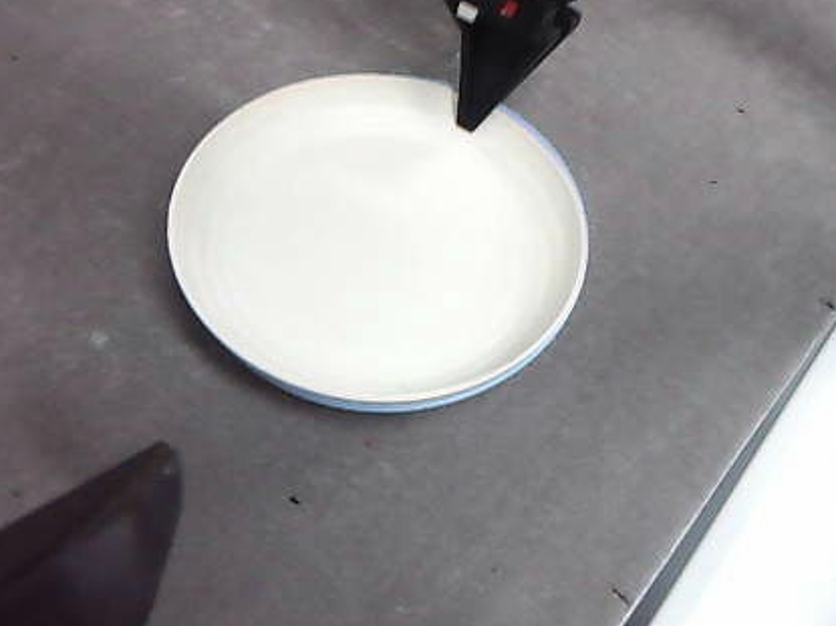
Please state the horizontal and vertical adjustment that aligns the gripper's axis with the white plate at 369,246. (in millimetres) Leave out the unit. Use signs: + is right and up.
(-87, -109)

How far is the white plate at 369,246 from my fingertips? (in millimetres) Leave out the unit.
399

